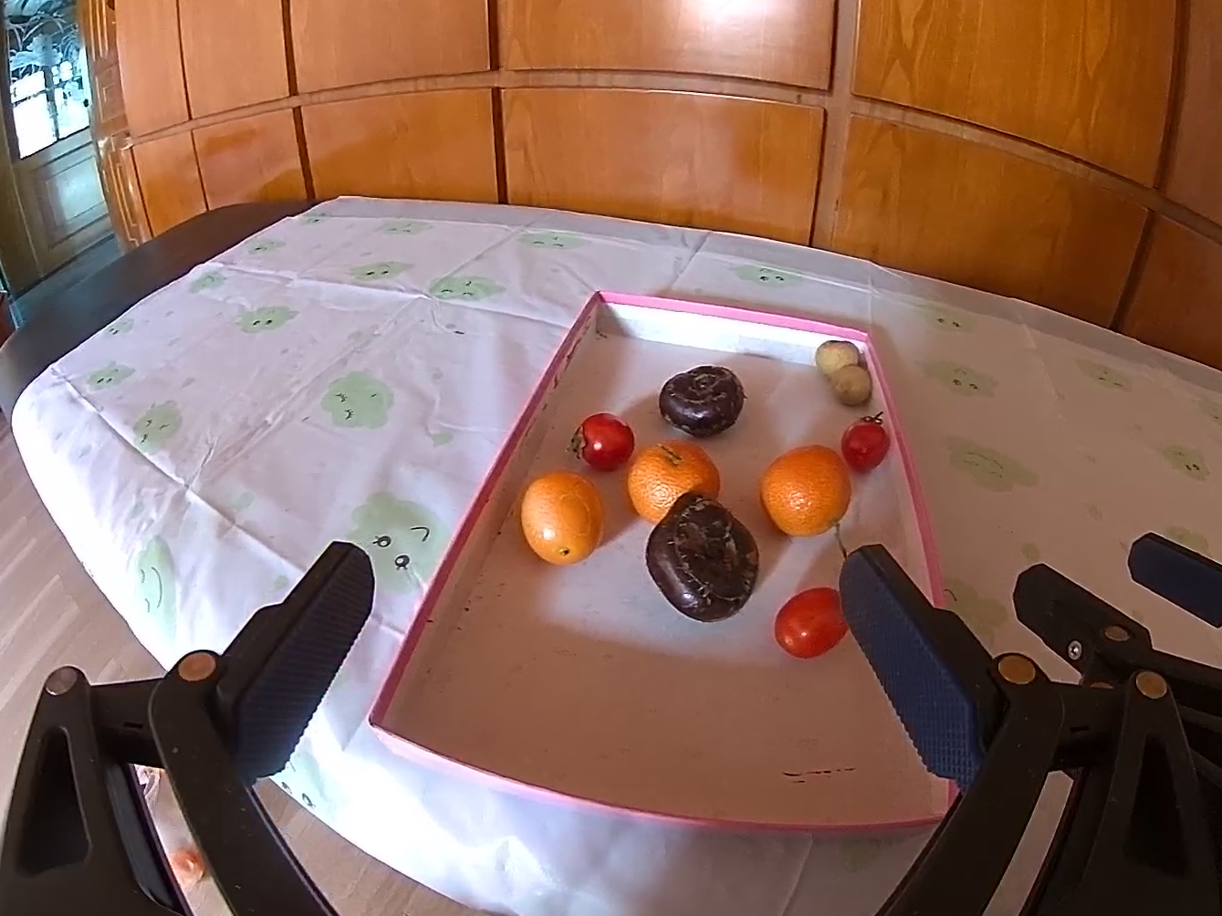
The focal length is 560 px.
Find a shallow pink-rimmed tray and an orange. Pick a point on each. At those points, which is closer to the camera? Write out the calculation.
Shallow pink-rimmed tray: at (530, 677), depth ≈ 18.2 cm
Orange: at (667, 471), depth ≈ 22.5 cm
Compare the depths: 18.2 < 22.5
Answer: shallow pink-rimmed tray
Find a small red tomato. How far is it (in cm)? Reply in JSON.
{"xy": [809, 623], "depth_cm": 17.8}
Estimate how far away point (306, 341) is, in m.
0.388
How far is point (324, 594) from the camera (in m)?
0.083
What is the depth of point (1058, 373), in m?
0.359
